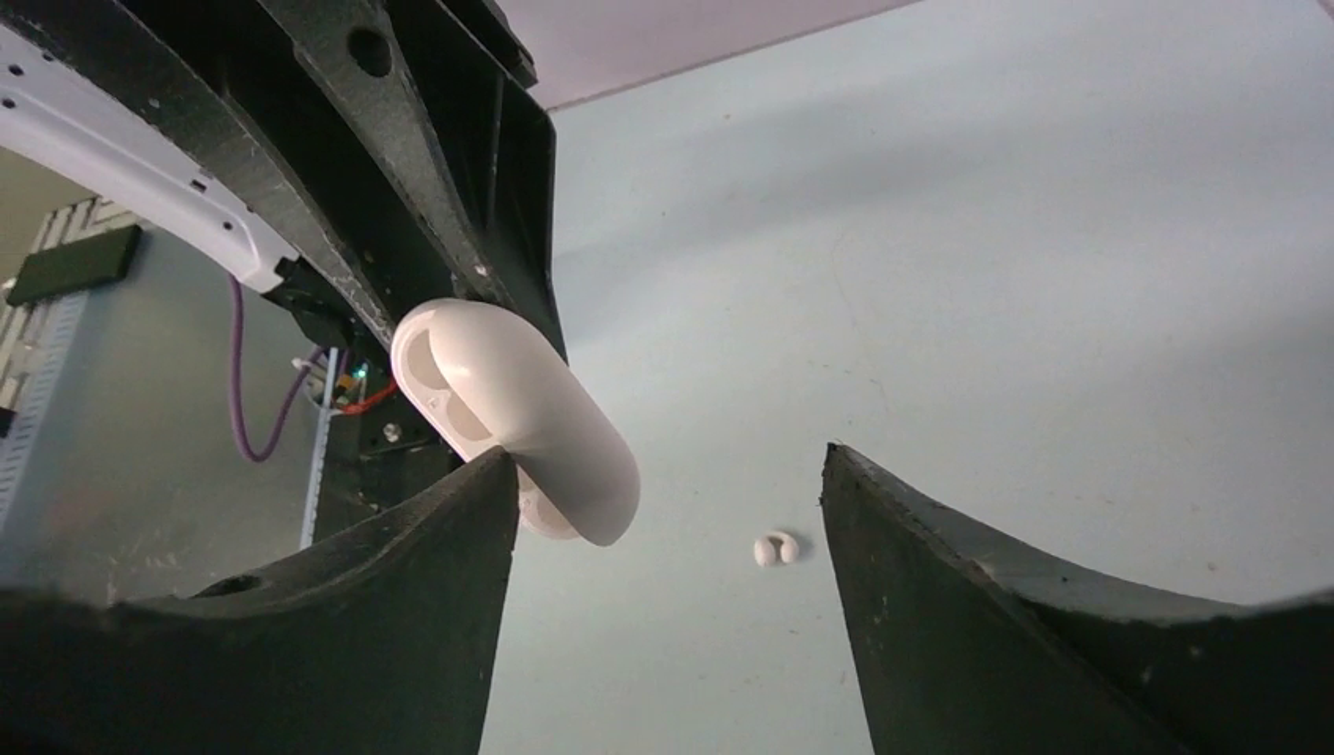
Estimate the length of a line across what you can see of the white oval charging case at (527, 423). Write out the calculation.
Real span ~ 6.8 cm
Endpoints: (419, 306), (625, 529)
Span in the image = sqrt((625 - 419)**2 + (529 - 306)**2) = 304 px
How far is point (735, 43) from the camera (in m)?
0.66
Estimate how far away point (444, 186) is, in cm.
14.8
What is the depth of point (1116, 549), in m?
0.39
